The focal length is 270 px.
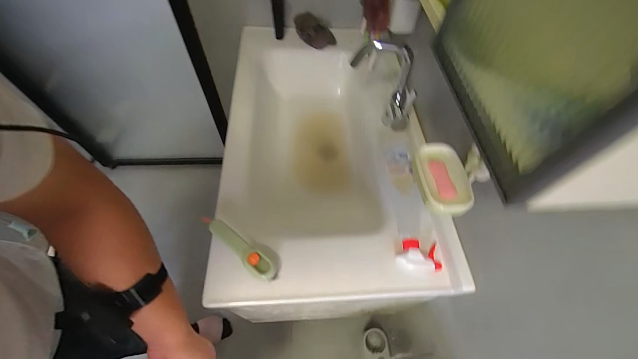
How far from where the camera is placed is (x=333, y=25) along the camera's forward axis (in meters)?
0.97

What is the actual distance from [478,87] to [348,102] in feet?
2.01

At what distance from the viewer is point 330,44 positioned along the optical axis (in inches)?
36.31

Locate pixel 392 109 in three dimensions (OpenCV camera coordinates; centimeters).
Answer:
(18.9, -18.0, 69.6)

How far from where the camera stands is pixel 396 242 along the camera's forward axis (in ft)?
1.85

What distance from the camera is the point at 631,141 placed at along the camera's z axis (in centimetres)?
17.0

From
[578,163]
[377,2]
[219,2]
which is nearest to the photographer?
[578,163]

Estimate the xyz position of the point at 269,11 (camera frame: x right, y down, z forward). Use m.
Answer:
(-0.161, -0.551, 0.890)

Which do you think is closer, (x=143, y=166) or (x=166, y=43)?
(x=166, y=43)

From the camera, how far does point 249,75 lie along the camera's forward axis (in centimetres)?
104.4

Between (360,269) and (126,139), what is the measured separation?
1.54 metres

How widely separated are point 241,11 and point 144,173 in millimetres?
1173

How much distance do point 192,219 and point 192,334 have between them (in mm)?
1170

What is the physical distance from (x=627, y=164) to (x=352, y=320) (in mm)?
1330

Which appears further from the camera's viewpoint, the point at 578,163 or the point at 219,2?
the point at 219,2

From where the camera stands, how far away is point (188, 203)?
1.52 m

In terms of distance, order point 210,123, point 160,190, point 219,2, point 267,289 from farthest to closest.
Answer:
1. point 160,190
2. point 210,123
3. point 219,2
4. point 267,289

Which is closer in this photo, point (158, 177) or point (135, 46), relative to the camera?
point (135, 46)

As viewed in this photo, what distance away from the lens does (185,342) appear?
0.43m

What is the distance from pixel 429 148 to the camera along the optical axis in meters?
0.53

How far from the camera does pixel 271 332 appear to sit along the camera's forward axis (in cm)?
145.7

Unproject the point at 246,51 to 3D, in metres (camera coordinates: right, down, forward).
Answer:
(-0.269, -0.474, 1.003)

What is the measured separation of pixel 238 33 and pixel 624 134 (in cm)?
102.9
